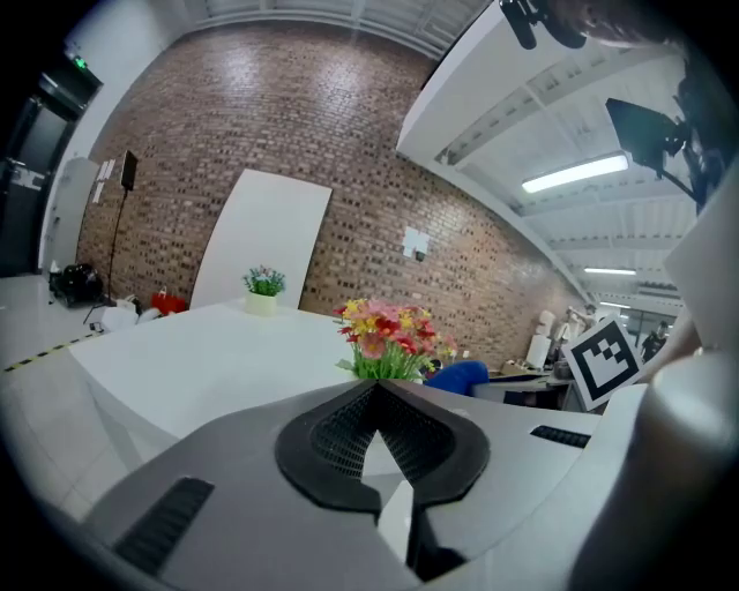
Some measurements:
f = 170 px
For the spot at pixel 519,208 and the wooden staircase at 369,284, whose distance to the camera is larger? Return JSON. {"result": null}
Pick the nearer of the spot at pixel 256,181 and the spot at pixel 477,294. Return JSON. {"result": "spot at pixel 256,181"}
What distance is the flowers at 387,334 from the camera at in m? Return JSON. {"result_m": 0.18}
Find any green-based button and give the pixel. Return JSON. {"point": null}
How far from the camera would you say the spot at pixel 471,316 is in m? Return JSON. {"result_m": 2.18}
